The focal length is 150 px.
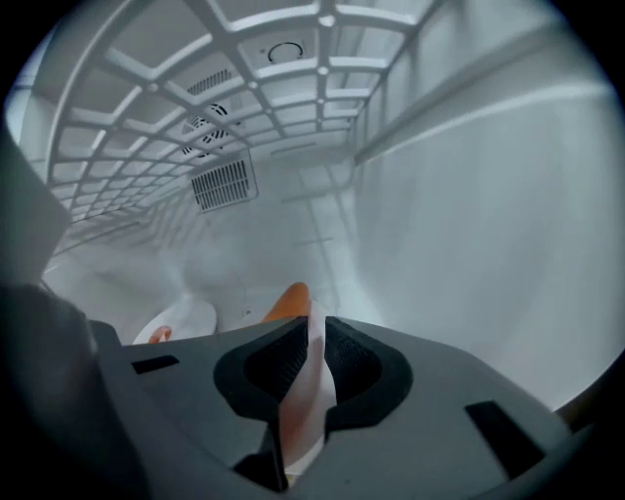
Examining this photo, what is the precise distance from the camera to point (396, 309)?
0.341 ft

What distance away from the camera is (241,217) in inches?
7.39

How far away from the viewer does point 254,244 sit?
0.654ft

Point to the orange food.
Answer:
[288, 298]

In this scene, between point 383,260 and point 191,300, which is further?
point 191,300

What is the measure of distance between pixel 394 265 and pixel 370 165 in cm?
8.0

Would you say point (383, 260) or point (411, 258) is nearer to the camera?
point (411, 258)

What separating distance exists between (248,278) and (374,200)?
20.3 centimetres

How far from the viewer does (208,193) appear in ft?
0.578

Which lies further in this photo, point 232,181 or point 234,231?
point 234,231

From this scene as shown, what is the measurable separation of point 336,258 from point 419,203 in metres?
0.145

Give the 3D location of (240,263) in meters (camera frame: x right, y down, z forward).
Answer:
(-0.110, 0.026, 0.208)

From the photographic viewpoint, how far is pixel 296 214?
186 mm

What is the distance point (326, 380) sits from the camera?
10.6cm

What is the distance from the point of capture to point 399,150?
0.066 m

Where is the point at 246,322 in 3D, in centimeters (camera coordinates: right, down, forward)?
(-9.2, 10.5, 17.8)

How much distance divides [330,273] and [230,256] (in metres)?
0.151

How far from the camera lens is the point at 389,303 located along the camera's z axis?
0.118 meters
